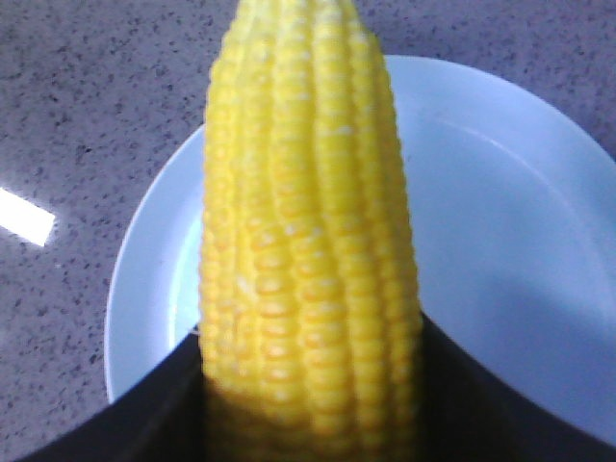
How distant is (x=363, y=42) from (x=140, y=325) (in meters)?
0.137

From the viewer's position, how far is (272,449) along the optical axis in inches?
3.04

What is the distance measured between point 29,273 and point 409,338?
19.0cm

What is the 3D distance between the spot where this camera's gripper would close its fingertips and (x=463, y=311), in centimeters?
7.1

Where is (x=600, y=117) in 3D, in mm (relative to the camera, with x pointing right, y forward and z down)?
(102, 166, -35)

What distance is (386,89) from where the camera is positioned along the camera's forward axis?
0.097m

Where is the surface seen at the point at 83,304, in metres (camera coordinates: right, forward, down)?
(-0.095, 0.205, 0.036)

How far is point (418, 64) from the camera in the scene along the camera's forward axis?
16.4cm

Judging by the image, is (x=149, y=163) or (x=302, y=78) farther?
(x=149, y=163)

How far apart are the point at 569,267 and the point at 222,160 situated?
0.128 meters

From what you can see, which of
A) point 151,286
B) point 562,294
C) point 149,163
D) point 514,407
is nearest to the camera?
point 514,407

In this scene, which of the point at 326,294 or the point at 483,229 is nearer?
the point at 326,294

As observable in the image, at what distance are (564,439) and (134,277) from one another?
15.5 cm

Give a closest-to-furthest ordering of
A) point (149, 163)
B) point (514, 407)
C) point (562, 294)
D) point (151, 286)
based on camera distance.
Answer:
point (514, 407)
point (562, 294)
point (151, 286)
point (149, 163)

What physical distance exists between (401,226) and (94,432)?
6.1 cm

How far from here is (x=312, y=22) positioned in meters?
0.091

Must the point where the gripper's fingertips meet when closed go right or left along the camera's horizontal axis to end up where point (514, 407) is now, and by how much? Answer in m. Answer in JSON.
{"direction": "right", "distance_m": 0.028}

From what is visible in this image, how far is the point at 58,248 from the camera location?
0.694 ft

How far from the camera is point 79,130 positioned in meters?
0.219

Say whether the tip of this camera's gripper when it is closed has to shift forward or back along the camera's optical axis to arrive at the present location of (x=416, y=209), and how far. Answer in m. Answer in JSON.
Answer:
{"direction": "forward", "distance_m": 0.059}

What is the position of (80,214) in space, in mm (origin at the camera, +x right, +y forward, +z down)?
(-100, 212, -3)

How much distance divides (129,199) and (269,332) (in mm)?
149

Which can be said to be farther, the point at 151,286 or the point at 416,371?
the point at 151,286

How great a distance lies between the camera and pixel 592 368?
6.03 inches

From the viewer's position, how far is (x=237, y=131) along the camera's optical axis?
89 mm

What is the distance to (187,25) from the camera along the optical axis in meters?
0.214

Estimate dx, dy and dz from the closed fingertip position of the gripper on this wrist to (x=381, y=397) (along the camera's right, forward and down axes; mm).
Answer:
(10, -36, -2)
